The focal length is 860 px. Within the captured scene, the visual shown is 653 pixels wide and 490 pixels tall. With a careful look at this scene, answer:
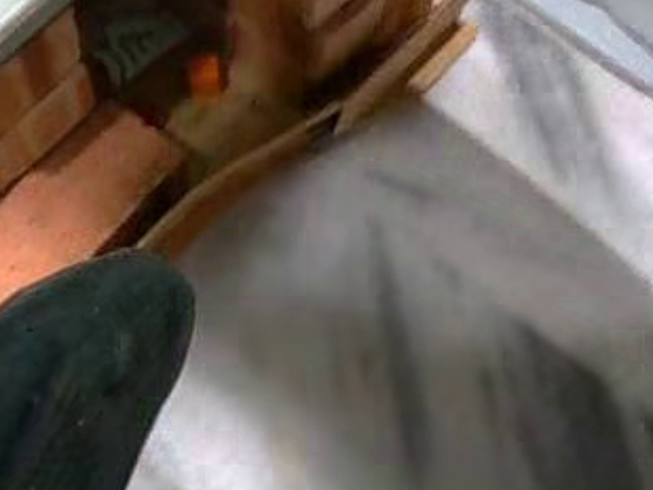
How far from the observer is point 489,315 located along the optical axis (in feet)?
2.65

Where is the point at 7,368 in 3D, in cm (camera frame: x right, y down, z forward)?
(-2.6, 1.0, 6.9)

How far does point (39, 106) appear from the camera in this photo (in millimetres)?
683

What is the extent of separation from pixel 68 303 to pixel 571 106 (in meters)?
0.87

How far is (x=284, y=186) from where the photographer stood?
0.83m

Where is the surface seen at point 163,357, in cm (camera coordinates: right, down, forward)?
(-1.8, 1.2, 9.3)

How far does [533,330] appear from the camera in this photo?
2.648 ft

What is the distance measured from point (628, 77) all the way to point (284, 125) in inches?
15.80

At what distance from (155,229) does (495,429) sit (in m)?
0.35

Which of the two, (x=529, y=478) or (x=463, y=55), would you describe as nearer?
(x=529, y=478)

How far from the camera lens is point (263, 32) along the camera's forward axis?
30.95 inches

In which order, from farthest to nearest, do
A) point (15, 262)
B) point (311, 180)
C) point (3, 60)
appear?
point (311, 180)
point (15, 262)
point (3, 60)

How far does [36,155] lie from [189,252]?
0.16 metres

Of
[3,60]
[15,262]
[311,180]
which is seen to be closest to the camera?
[3,60]

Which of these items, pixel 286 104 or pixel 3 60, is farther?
pixel 286 104

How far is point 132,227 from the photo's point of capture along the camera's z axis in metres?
0.74

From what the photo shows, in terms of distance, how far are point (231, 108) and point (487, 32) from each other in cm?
29.6

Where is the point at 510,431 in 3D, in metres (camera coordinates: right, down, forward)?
(0.170, 0.173, 0.766)

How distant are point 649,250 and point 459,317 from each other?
8.49 inches

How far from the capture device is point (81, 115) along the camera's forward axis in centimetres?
74.8

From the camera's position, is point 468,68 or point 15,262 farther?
point 468,68

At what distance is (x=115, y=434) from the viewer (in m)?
0.08

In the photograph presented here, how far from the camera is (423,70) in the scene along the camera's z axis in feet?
2.91
